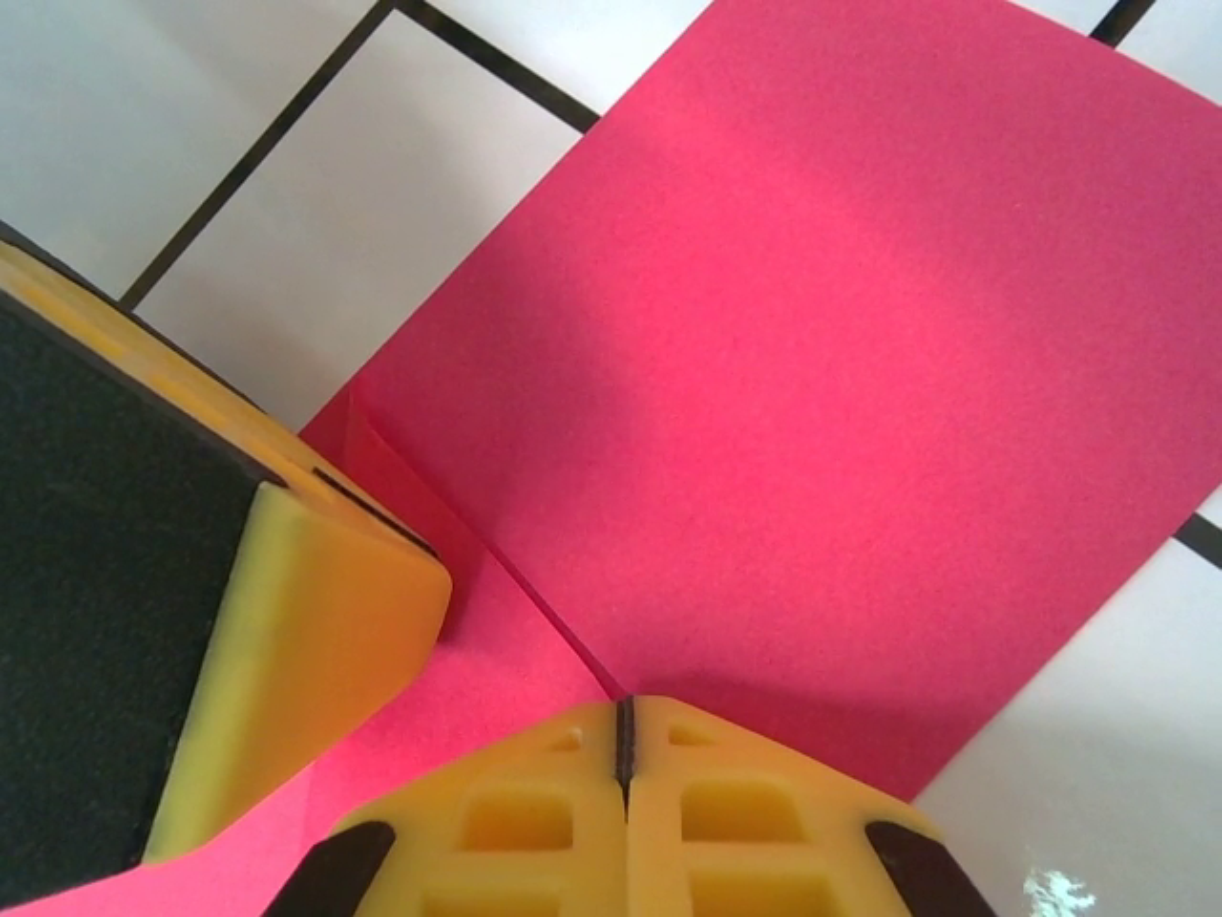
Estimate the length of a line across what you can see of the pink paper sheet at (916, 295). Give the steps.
Actual size ≈ 10.7 cm
Edges: (581, 643), (1138, 66)
Apparent size = √((1138 − 581)² + (643 − 66)²) = 802 px
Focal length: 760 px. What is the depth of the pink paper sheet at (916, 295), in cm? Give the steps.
Distance from the camera = focal length × actual size / apparent size = 760 × 10.7 / 802 = 10.1 cm
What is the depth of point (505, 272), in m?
0.12
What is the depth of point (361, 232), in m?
0.12
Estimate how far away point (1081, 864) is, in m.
0.08
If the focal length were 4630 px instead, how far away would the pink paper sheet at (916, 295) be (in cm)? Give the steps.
Distance from the camera = focal length × actual size / apparent size = 4630 × 10.7 / 802 = 61.8 cm
